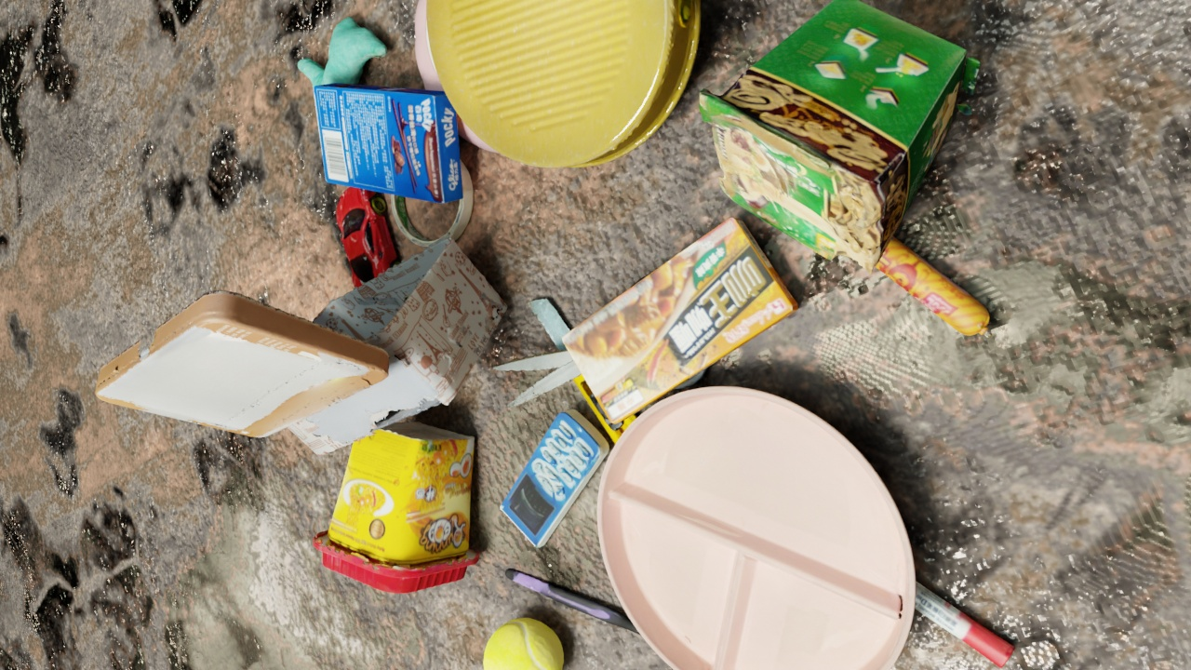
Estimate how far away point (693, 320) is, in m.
0.581
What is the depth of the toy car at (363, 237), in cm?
77.1
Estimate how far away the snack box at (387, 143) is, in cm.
71.1
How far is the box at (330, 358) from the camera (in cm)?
64.5
